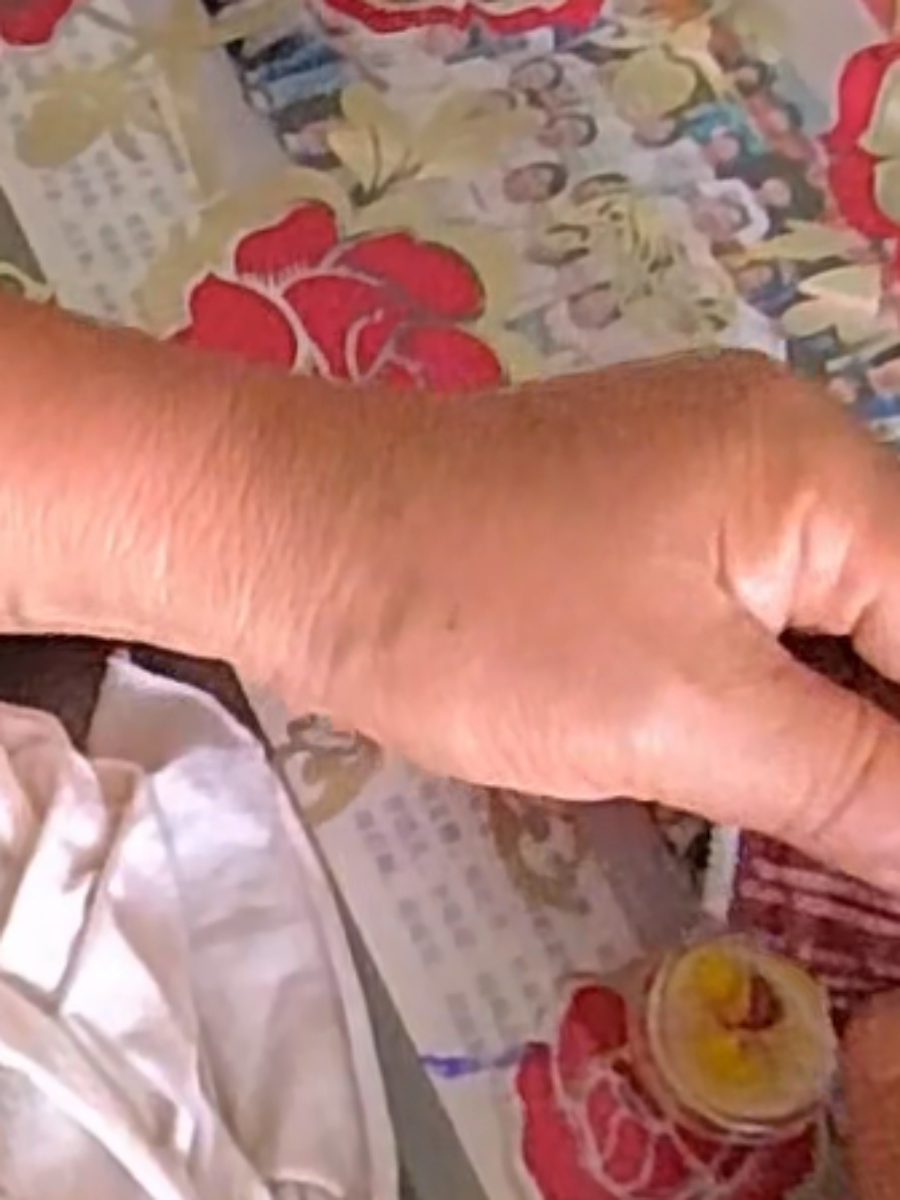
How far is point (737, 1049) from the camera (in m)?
0.24
